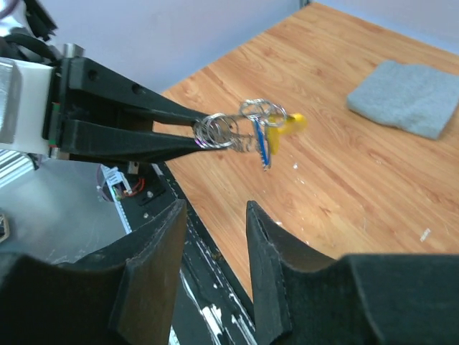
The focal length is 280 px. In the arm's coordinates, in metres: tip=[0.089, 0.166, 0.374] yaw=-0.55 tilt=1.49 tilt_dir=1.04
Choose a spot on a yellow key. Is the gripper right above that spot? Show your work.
Yellow key: pixel (295, 122)
Where the gripper would land: (277, 314)
Error right in the picture ≈ 0.053 m
Error up in the picture ≈ 0.078 m
Picture right, in the arm's axes = (cos(yaw), sin(yaw)) = (cos(-0.55), sin(-0.55)) = (0.853, -0.523)
Picture up, in the arm's axes = (-sin(yaw), cos(yaw)) = (0.523, 0.853)
Move = error right × picture right + error up × picture up = 0.053 × (0.853, -0.523) + 0.078 × (0.523, 0.853) = (0.086, 0.039) m
Target = tip + move = (0.089, 0.166) + (0.086, 0.039) = (0.175, 0.205) m
Length of the move = √(0.086² + 0.039²) = 0.094 m
Lined up (within 0.02 m)? 0.094 ≥ 0.02, so no
